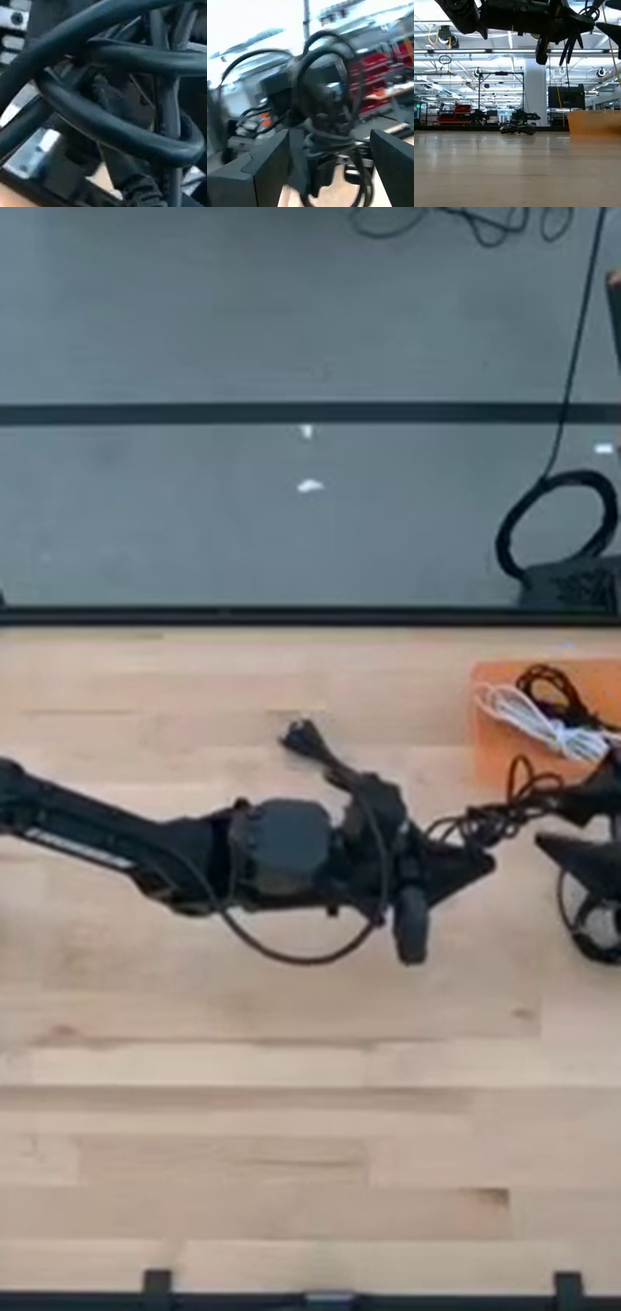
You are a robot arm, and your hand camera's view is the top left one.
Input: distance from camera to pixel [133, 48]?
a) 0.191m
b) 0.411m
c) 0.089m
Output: c
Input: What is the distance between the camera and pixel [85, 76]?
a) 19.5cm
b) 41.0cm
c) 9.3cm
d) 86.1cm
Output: c
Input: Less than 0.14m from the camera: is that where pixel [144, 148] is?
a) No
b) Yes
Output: b
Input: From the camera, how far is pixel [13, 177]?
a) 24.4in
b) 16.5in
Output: b
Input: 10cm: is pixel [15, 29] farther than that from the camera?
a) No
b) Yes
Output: b
